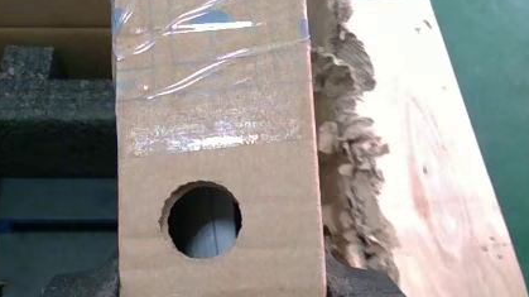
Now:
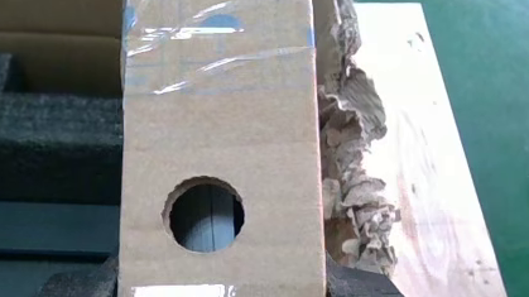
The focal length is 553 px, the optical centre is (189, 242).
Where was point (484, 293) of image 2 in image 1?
[498, 268]
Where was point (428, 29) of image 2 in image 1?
[436, 17]
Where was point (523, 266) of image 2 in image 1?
out of view
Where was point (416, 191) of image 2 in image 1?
[427, 171]
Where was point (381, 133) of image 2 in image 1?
[371, 85]
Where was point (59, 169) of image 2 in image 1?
[99, 146]
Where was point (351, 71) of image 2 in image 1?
[345, 36]
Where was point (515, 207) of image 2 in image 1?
[527, 187]
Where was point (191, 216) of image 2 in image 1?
moved
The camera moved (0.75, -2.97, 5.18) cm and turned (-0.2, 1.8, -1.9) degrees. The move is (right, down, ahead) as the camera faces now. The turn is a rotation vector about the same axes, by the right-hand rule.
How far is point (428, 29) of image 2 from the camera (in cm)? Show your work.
Match in image 1: (436, 17)
Lens distortion: small
Corrected for the turn = (436, 17) rotated by (0.2, -1.8, 1.9) degrees = (423, 26)
Shift in x = 423 − 428 = -5 px, too small to triangulate
Depth ≈ 146.6 cm
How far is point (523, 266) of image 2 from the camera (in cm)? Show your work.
Match in image 1: out of view, so can't triangulate
Depth ≈ 126.9 cm
